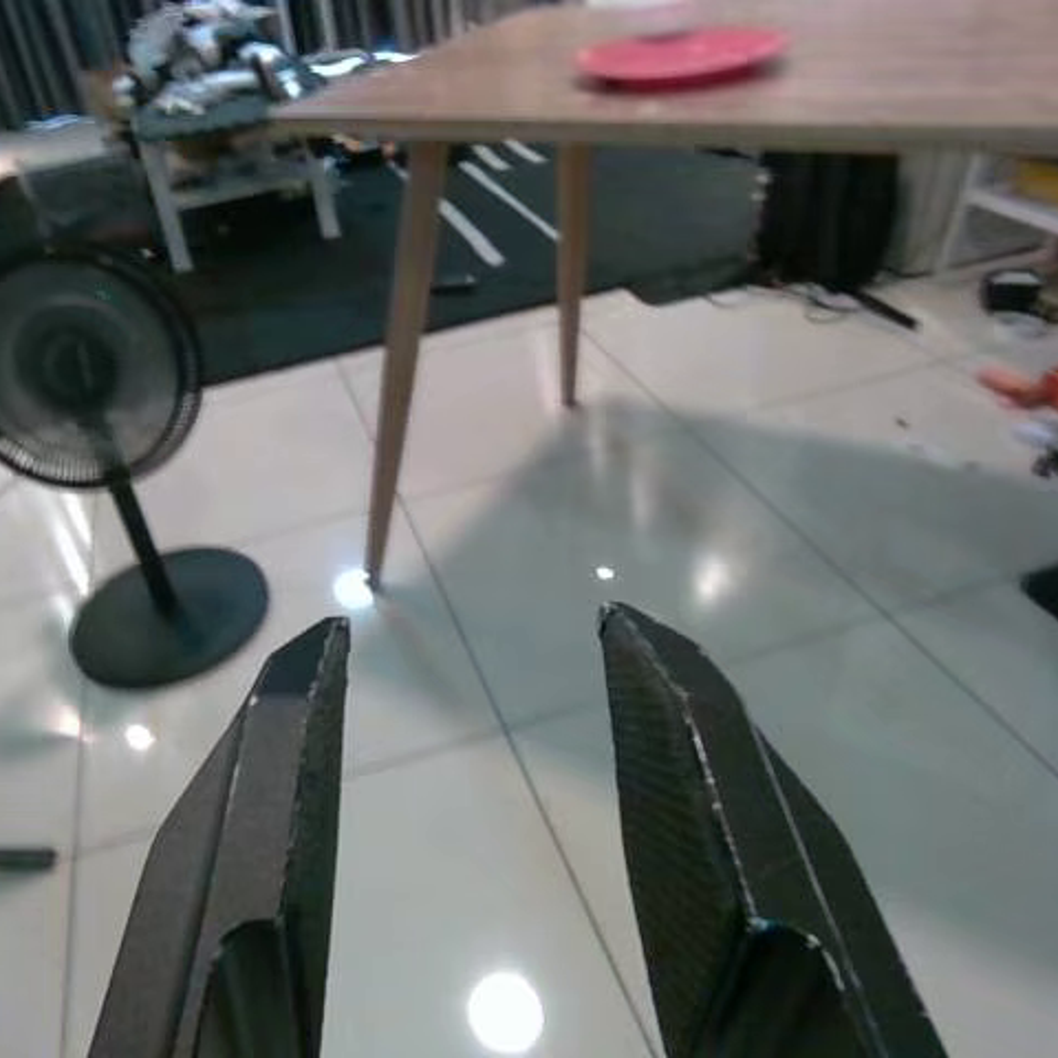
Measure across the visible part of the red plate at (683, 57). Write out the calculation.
Real size: about 18.0 cm
Opposite edges: (581, 69), (785, 46)
Size in the image = sqrt((785 - 581)^2 + (69 - 46)^2) = 205 px
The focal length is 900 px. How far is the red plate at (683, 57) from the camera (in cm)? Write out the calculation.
Depth = focal length * real size / size in the image = 900 * 18.0 / 205 = 79.0 cm
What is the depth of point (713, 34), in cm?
89.0
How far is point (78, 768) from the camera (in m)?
1.071
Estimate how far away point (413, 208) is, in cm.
99.1
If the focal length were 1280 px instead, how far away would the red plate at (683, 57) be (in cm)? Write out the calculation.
Depth = focal length * real size / size in the image = 1280 * 18.0 / 205 = 112.4 cm
